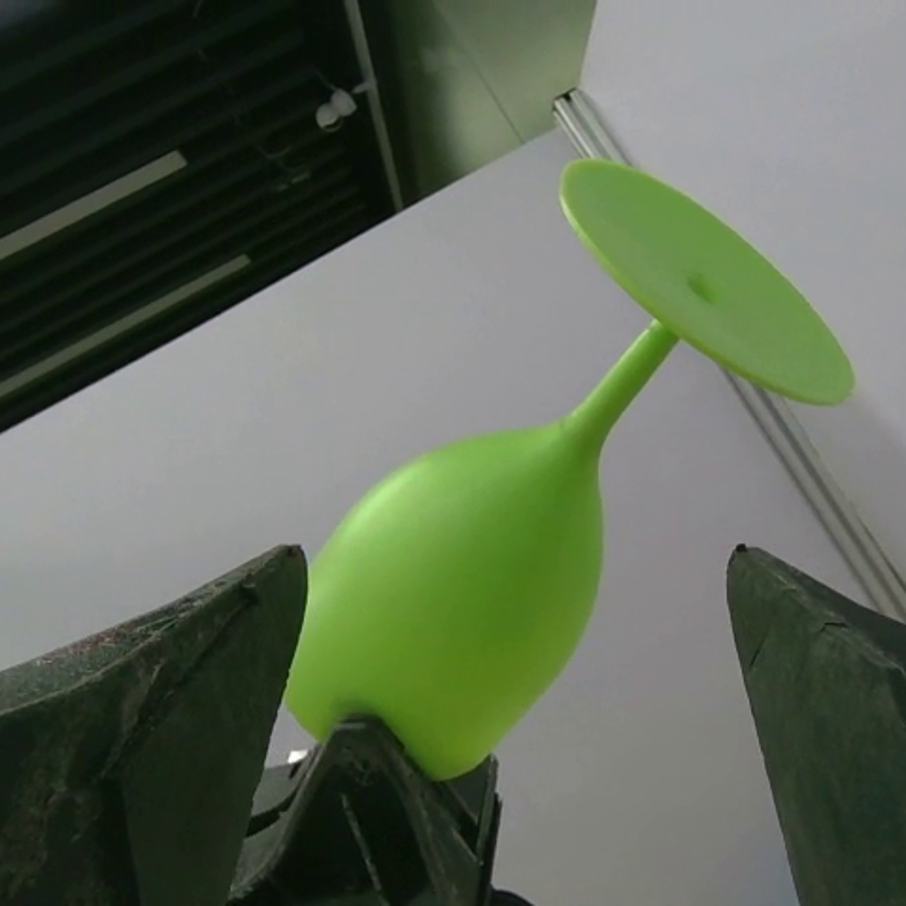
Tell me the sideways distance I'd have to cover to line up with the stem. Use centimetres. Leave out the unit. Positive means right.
+1.9
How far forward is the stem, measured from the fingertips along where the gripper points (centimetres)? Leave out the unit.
4.3
